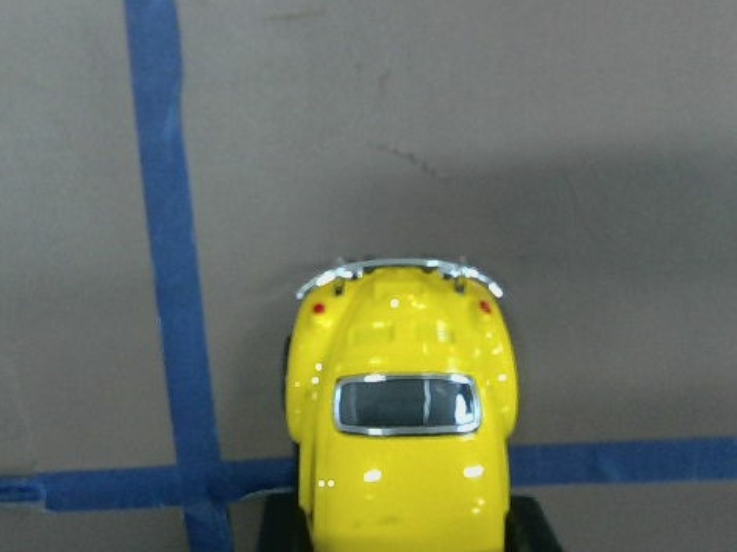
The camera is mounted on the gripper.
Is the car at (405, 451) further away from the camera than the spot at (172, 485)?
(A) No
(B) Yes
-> A
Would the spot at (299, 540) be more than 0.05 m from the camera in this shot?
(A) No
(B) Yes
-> B
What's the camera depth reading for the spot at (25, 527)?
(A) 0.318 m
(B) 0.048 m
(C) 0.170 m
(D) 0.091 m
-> C
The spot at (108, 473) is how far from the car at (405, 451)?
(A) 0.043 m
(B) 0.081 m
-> B
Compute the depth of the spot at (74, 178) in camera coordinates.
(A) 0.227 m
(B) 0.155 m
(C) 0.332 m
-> B
